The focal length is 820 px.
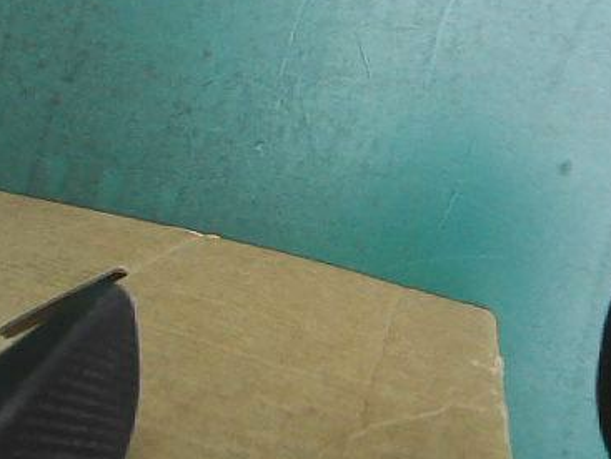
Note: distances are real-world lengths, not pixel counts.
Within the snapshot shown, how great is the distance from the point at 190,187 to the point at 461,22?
0.109m

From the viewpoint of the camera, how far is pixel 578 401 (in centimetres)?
27.4

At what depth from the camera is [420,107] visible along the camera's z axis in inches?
10.66

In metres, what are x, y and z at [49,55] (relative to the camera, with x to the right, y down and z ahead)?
(-0.090, -0.061, 0.291)

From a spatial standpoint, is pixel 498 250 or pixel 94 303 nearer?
pixel 94 303

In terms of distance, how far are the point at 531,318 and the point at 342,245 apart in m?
0.067

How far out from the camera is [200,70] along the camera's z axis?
28.2 cm

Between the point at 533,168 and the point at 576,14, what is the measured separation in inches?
2.07

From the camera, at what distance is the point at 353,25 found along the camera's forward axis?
10.67 inches

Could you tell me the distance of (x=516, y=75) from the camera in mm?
264

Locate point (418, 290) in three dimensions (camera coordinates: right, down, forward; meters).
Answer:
(0.038, 0.020, 0.278)

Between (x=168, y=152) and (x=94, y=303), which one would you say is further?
(x=168, y=152)

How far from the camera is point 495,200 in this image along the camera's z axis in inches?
10.65

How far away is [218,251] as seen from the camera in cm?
27.3

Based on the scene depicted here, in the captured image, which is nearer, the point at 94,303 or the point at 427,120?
the point at 94,303

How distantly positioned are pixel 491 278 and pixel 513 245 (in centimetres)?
1.3

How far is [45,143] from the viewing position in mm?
295

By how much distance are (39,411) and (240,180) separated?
0.635 ft

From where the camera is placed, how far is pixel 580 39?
259mm

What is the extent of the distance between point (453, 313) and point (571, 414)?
0.180 feet

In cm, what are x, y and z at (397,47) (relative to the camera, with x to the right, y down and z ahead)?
(3.1, -6.1, 27.0)
